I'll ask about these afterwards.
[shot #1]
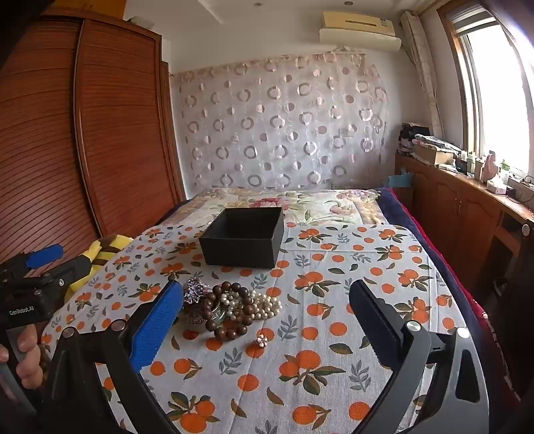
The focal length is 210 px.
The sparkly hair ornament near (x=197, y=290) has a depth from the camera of 27 cm.
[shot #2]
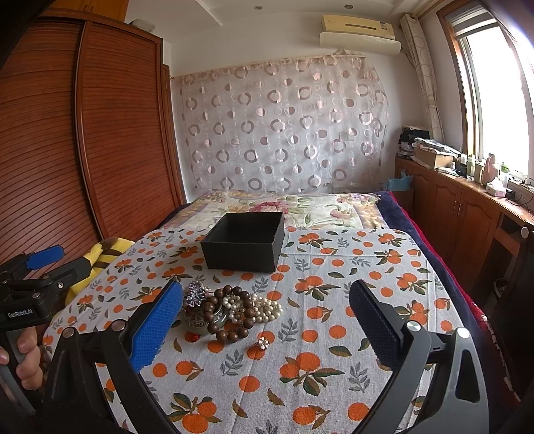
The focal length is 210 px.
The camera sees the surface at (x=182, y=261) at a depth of 39 cm.
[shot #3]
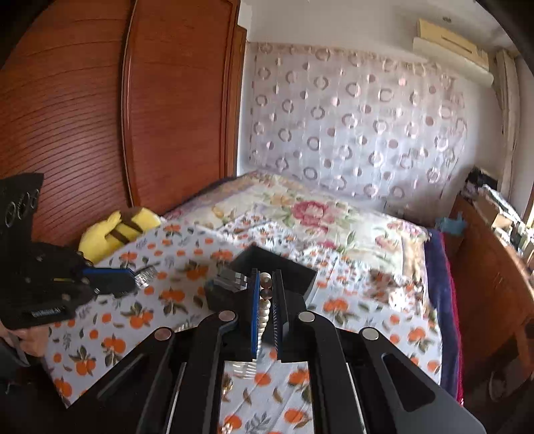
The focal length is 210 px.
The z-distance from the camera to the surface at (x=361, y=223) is 110 cm.
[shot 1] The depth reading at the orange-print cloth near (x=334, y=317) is 23 cm.
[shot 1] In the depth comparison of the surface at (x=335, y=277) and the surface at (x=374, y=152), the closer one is the surface at (x=335, y=277).
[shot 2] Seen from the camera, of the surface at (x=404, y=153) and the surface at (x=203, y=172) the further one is the surface at (x=203, y=172).
